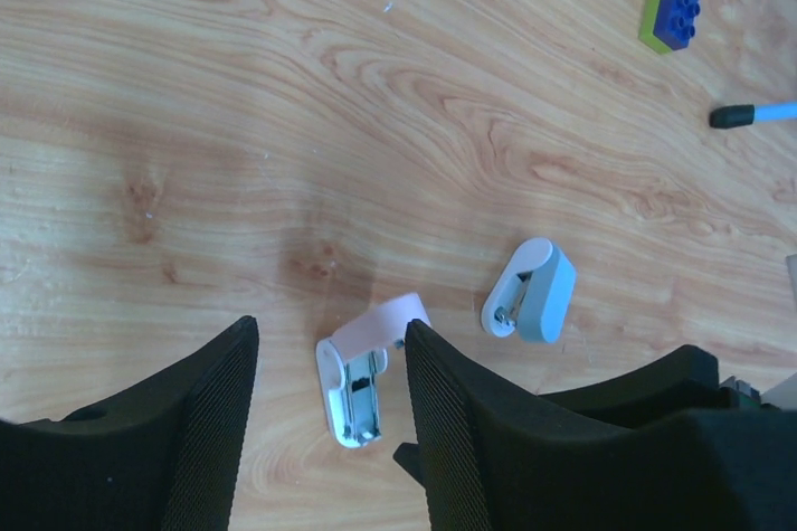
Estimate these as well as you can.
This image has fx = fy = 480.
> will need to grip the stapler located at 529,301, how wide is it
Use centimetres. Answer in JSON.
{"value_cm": 4.3}
